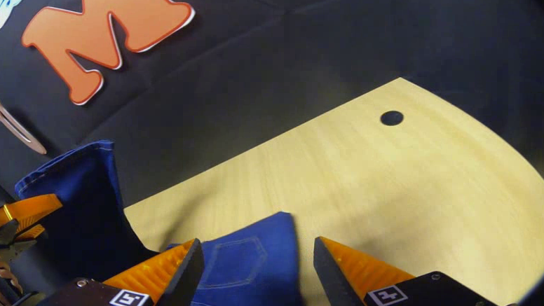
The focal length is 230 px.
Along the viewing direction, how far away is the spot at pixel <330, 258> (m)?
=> 0.119
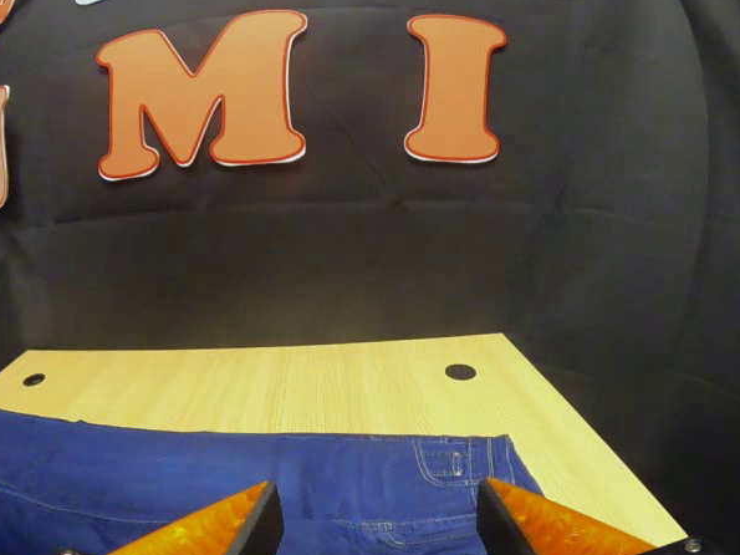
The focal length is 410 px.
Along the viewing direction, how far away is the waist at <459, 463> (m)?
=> 0.343
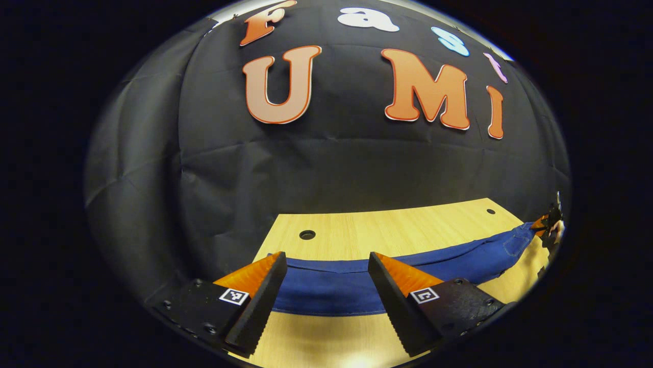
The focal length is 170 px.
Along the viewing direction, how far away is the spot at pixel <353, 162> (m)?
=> 0.577
